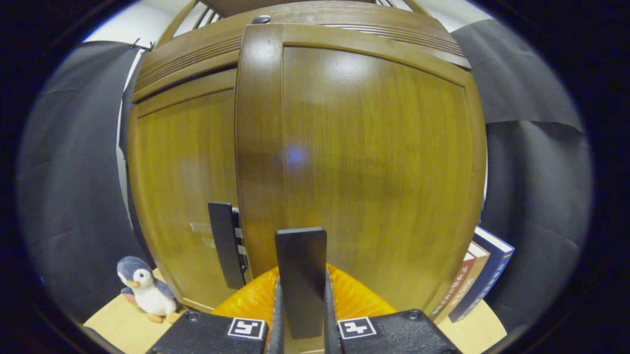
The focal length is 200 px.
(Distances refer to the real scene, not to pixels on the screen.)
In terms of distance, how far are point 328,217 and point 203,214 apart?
178 mm

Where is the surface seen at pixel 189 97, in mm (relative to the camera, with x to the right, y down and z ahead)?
(-168, -129, 205)

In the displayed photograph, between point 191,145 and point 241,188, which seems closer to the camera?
point 241,188

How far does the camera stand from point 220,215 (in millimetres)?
202

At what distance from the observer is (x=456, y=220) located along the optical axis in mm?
209

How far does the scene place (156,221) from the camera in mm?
245

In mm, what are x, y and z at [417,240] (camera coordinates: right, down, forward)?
(126, 84, 201)

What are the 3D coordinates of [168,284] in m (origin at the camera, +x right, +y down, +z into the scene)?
(-0.337, 0.274, 0.282)

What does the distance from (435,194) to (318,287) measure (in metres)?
0.172

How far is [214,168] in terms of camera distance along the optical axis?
22.2 cm

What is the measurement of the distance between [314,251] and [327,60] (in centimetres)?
18.9

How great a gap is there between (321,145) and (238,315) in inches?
6.13

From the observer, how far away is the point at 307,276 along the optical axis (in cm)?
11.3

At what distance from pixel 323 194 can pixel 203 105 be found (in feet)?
0.655

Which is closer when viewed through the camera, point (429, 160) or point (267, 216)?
point (267, 216)

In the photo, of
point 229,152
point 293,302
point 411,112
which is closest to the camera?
point 293,302

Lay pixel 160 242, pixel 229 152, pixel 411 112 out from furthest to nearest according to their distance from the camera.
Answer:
pixel 160 242, pixel 229 152, pixel 411 112

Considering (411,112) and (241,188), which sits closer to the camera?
(241,188)

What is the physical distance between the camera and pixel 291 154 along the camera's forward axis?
16.4 cm

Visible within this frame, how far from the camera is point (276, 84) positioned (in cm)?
13.9

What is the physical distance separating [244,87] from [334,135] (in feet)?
0.298

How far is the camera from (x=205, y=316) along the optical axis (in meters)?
0.053

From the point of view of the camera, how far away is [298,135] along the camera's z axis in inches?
6.41
